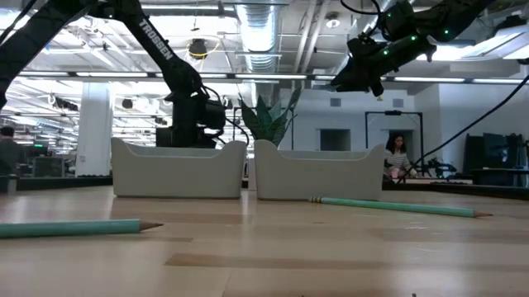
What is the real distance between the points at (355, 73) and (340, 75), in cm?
5.0
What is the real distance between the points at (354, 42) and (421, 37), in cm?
13.7
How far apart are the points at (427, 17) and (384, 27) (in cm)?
10.8
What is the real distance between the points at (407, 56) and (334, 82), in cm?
15.9
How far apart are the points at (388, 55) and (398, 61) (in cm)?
2.6
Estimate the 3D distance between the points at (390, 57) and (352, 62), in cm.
8.0
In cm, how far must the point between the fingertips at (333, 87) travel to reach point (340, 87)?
2.4
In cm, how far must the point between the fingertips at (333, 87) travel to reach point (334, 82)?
2.9
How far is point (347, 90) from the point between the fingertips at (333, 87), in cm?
3.6
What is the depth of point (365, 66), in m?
0.570
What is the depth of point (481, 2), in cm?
48.8
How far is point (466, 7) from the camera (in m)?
0.493
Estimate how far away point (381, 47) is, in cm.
61.0
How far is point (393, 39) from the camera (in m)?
0.628
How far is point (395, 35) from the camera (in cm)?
60.7
